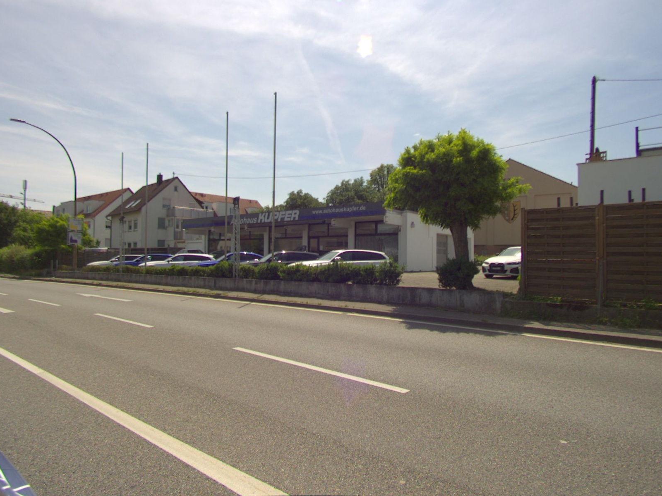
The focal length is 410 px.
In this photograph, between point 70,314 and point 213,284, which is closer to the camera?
point 70,314

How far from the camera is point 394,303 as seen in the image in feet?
35.5

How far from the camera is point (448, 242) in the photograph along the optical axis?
3133cm

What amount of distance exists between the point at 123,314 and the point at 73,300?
5.47 metres

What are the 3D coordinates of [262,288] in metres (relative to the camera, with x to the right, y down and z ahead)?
(-2.41, 1.38, 14.33)

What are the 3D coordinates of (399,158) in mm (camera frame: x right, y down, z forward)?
(1837, -2353, 11159)

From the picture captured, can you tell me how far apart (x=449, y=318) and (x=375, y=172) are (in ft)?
216

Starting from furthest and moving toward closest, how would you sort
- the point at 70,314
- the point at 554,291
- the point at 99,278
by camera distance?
the point at 99,278, the point at 70,314, the point at 554,291

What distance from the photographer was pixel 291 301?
1185 cm

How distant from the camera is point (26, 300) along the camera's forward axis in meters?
14.1

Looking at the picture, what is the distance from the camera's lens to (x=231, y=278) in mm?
15714

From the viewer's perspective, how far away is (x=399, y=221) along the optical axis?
971 inches

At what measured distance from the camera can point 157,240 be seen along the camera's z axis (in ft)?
172

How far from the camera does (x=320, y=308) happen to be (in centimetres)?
1067

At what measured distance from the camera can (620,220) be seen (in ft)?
25.2

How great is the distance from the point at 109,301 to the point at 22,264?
2555 centimetres

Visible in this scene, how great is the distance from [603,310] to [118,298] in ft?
47.0

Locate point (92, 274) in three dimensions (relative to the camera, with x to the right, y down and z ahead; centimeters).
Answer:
(-1416, 155, 2395)

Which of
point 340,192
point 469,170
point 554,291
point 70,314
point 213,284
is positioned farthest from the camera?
point 340,192

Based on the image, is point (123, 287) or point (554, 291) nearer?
point (554, 291)

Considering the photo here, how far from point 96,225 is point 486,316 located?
71.5 m

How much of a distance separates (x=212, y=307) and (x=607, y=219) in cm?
950

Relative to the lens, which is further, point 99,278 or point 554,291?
point 99,278
